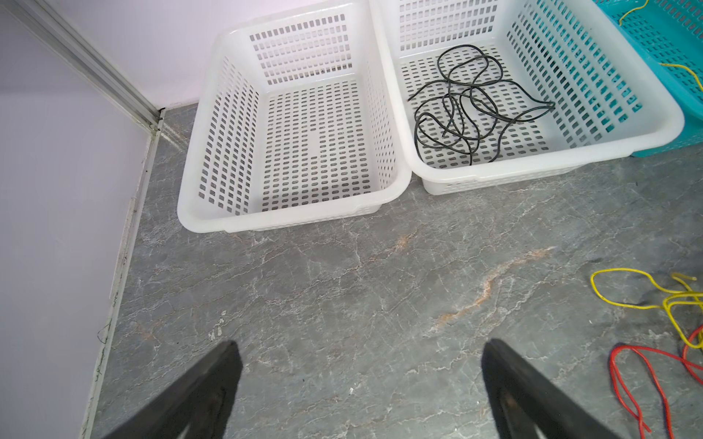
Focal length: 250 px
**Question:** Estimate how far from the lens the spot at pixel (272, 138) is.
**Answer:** 17.0 inches

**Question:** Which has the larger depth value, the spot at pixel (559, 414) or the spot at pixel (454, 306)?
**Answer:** the spot at pixel (454, 306)

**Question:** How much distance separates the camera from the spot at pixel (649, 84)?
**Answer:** 9.8 inches

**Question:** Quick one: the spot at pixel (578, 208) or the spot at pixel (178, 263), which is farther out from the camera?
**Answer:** the spot at pixel (178, 263)

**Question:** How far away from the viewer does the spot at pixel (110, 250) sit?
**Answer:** 16.2 inches

